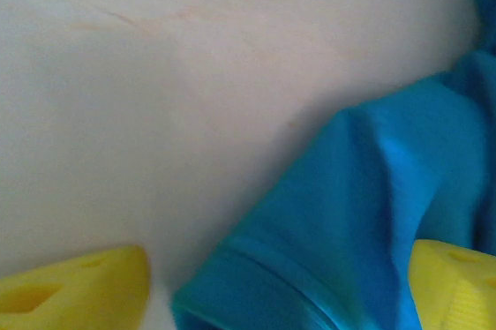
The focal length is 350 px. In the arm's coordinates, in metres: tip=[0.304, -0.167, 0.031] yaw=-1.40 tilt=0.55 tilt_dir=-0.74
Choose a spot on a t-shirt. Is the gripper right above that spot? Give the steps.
T-shirt: pixel (357, 210)
Where the gripper would land: (275, 259)
Gap right in the picture ~ 0.020 m
Gap up in the picture ~ 0.013 m
Picture right, in the arm's axes = (cos(yaw), sin(yaw)) = (cos(-1.40), sin(-1.40)) = (0.170, -0.985)
Picture up, in the arm's axes = (-sin(yaw), cos(yaw)) = (0.985, 0.170)
Move = gap right * picture right + gap up * picture up = 0.020 * (0.170, -0.985) + 0.013 * (0.985, 0.170) = (0.016, -0.017) m
New position = tip + move = (0.304, -0.167) + (0.016, -0.017) = (0.320, -0.184) m
Distance to move = sqrt(0.016**2 + (-0.017)**2) = 0.023 m
Lined up (within 0.02 m)? 0.023 >= 0.02, so no
